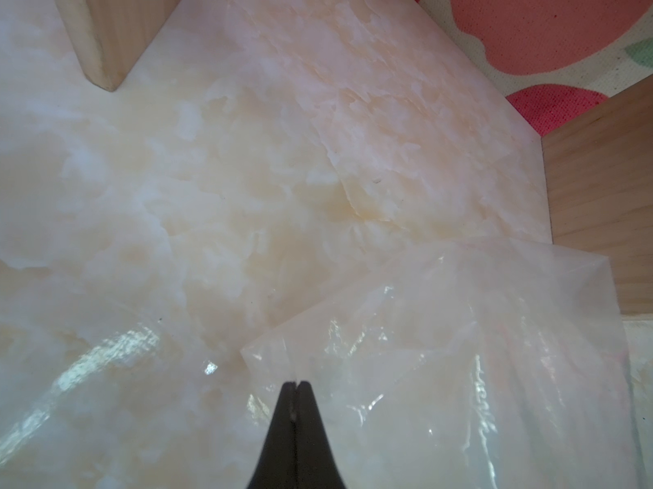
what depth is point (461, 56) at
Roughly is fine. I'd say 32 cm.
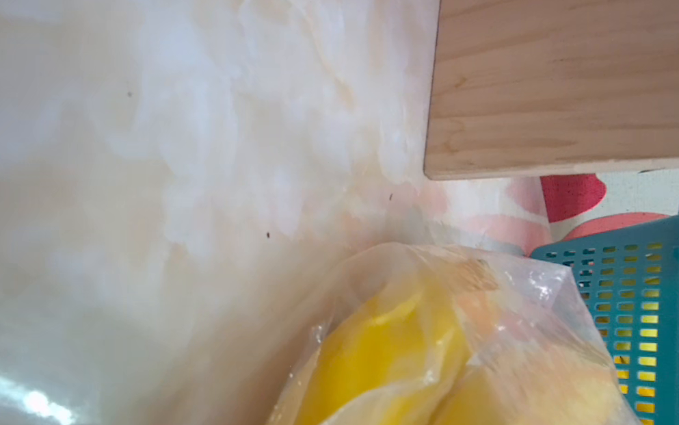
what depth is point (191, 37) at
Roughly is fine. I'd say 11 cm.
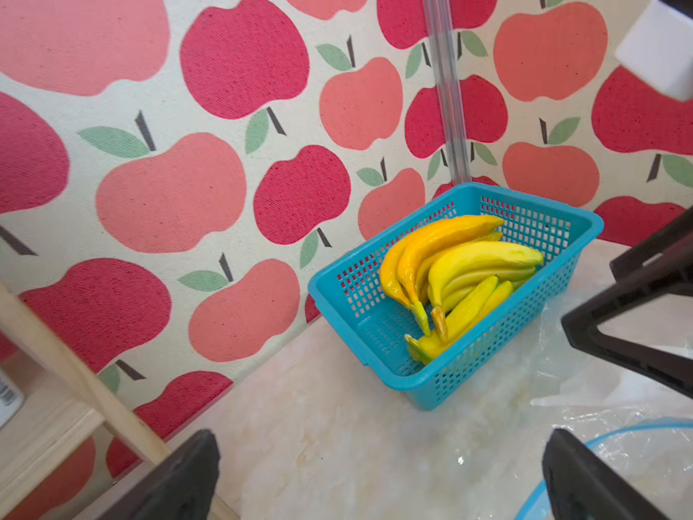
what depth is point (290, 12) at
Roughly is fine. I'd say 51 cm.
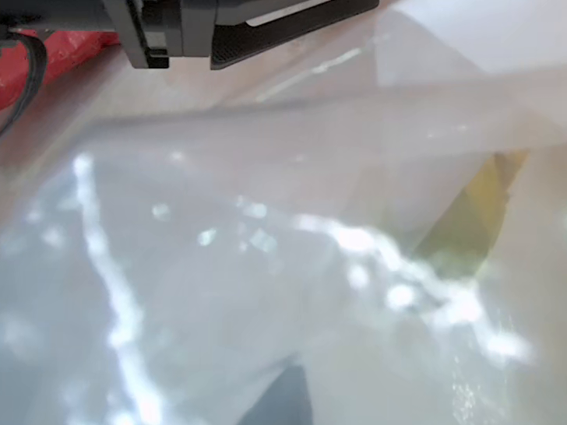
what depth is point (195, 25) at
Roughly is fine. I'd say 19 cm.
